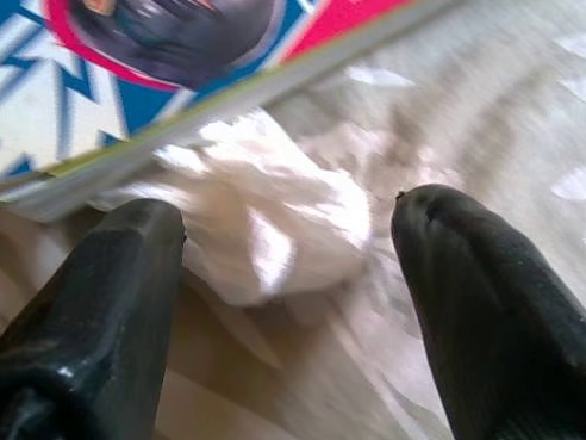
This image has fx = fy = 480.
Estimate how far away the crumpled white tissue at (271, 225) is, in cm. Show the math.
Real size ≈ 4.9 cm
Edge pixels: (165, 148), (344, 278)
Size in pixels = √((344 - 165)² + (278 - 148)²) = 221 px
Depth = focal length · real size / size in pixels = 480 · 4.9 / 221 = 10.6 cm
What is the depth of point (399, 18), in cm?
11.3
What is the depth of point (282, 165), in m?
0.105
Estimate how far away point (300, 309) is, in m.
0.109
